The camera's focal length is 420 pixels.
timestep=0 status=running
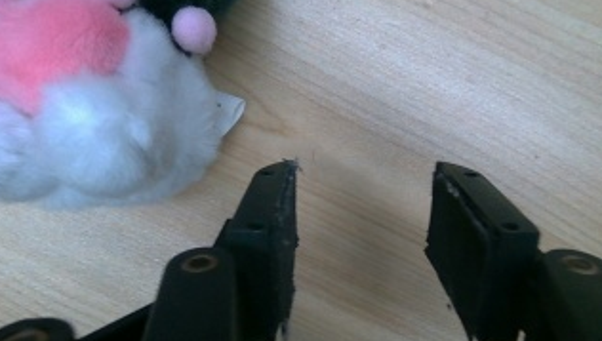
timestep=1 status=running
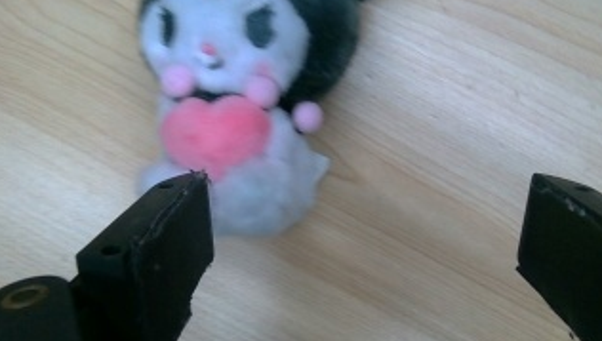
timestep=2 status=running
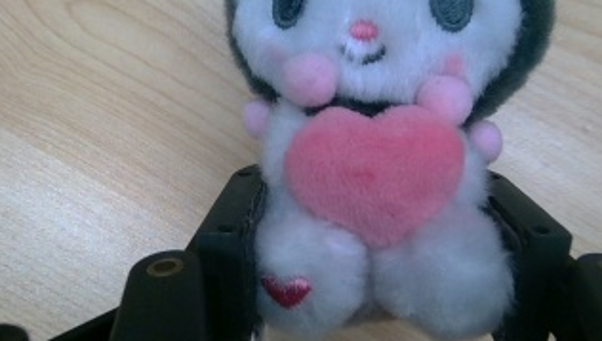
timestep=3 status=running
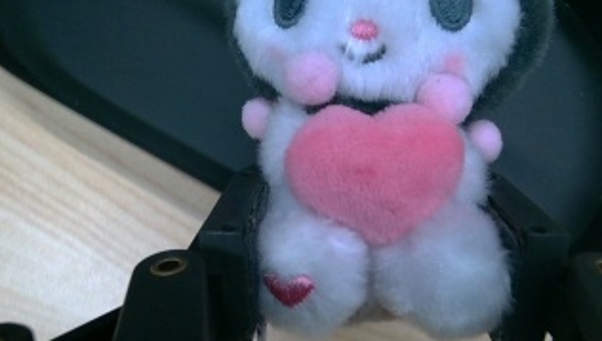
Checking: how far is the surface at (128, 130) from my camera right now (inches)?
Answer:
I'd say 6.9 inches.
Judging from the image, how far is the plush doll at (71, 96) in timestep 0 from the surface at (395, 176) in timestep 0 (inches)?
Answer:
roughly 3.5 inches
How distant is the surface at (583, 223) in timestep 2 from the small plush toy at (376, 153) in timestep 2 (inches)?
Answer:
It comes to 4.3 inches.
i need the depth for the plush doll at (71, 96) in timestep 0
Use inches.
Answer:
I'd say 2.9 inches.
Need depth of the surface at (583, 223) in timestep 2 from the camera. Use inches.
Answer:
5.3 inches, roughly.
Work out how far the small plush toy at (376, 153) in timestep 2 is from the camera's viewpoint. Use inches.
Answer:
2.8 inches or so.
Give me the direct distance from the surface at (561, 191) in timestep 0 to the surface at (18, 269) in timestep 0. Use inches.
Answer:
Approximately 6.6 inches.
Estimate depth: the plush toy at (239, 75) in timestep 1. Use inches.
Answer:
Roughly 4.9 inches.
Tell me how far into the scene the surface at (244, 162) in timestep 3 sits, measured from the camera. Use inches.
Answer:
That's 6.8 inches.
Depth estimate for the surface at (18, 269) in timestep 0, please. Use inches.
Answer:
Approximately 4.9 inches.
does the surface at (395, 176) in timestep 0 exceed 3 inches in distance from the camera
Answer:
yes
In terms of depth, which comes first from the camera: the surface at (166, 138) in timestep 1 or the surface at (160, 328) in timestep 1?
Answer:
Pretty sure it's the surface at (160, 328) in timestep 1.
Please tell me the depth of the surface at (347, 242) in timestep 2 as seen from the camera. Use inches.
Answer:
Roughly 3.0 inches from the viewpoint.
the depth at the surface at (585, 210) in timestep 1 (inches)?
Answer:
Looks like 2.9 inches.
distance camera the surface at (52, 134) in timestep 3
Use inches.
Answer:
It's 7.1 inches away.
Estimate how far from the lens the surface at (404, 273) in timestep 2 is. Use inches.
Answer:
2.9 inches from the camera.
